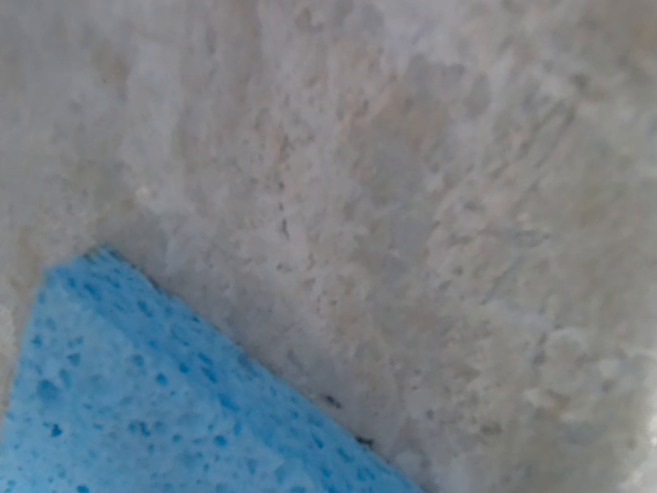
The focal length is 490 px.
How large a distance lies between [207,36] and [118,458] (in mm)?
68

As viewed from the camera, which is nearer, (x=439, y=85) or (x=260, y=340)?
(x=439, y=85)

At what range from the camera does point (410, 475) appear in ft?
0.276

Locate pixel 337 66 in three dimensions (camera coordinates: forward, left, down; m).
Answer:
(0.067, -0.001, -0.021)

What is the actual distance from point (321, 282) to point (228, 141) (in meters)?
0.024

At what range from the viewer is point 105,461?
87 mm

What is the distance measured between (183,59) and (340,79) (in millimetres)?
23

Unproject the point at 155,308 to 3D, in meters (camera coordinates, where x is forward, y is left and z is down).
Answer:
(0.084, 0.029, 0.010)

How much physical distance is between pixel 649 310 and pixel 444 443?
0.120ft

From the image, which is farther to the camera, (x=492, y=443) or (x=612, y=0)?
(x=492, y=443)

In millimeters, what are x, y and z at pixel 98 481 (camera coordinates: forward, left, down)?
(90, 44, 42)

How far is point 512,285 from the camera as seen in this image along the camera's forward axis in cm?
6.8

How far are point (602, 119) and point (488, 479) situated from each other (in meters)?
0.055

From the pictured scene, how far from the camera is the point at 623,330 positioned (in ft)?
0.210

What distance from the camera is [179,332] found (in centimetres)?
8.2

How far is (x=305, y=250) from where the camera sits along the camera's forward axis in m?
0.077

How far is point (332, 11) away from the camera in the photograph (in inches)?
2.56

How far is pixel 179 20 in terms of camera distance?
2.84 inches

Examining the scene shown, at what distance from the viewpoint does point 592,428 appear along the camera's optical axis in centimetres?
7.0

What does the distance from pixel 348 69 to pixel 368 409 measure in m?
0.050
